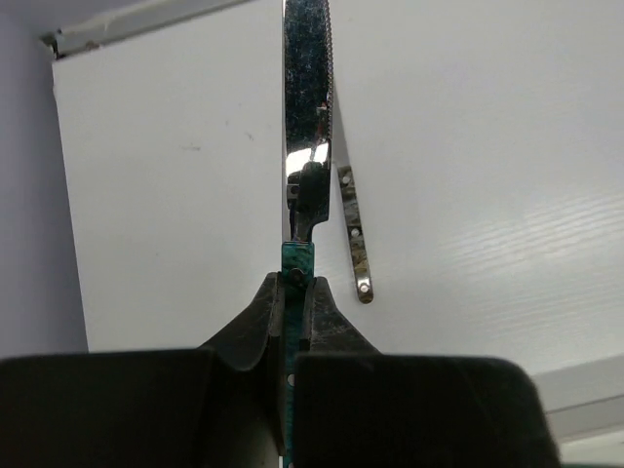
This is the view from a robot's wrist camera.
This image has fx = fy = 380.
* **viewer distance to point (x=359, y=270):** 31.0 centimeters
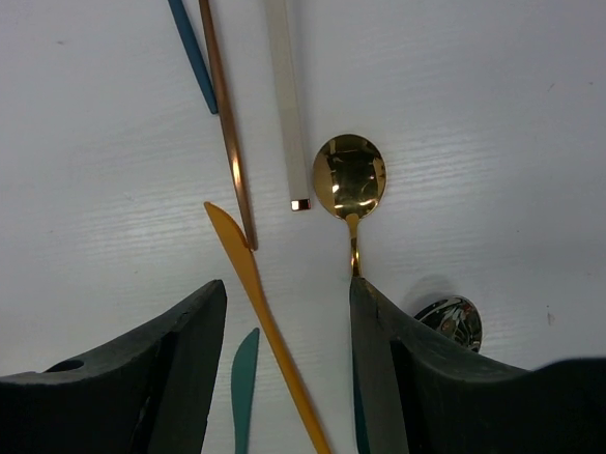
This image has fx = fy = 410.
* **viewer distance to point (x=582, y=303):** 22.1 centimeters
